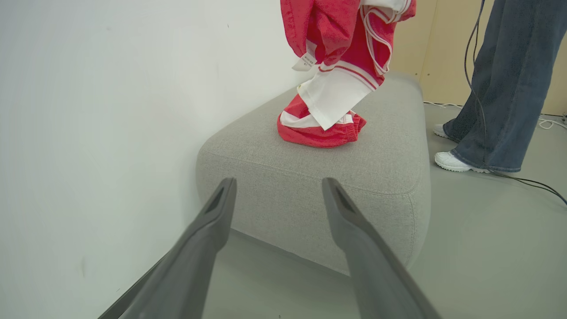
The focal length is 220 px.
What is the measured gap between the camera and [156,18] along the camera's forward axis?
443 mm

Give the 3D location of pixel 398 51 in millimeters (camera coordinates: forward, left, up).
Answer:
(1759, -957, 844)

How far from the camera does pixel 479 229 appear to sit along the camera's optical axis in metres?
0.677

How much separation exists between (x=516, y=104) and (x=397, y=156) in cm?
66.5

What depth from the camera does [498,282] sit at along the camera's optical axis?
52.8 cm

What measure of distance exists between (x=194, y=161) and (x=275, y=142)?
0.278 m

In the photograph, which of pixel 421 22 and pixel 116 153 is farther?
pixel 421 22

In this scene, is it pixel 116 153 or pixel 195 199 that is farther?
pixel 195 199

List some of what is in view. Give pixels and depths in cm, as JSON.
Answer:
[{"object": "grey seat", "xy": [390, 177], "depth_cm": 38.4}, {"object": "crumpled garment", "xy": [316, 133], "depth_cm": 43.7}]

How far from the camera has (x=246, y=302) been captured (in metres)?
0.527

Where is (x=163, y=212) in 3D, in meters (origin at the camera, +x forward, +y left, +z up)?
(0.571, 0.319, -0.157)

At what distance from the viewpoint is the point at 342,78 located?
40.2 centimetres

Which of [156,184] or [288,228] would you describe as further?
[156,184]

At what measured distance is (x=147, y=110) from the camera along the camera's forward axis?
1.558 feet

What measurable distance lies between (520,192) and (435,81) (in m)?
1.211

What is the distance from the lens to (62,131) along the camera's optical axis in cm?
35.3

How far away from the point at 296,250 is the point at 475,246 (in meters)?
0.571

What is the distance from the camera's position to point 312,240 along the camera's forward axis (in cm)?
45.0
